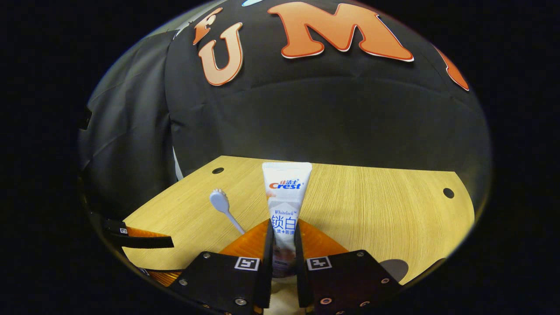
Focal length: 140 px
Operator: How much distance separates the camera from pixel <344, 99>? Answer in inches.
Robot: 12.2 inches
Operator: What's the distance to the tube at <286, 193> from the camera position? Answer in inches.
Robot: 4.8 inches
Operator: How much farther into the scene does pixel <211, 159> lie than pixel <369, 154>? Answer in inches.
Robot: 10.6 inches
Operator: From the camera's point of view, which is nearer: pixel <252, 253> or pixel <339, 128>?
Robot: pixel <252, 253>
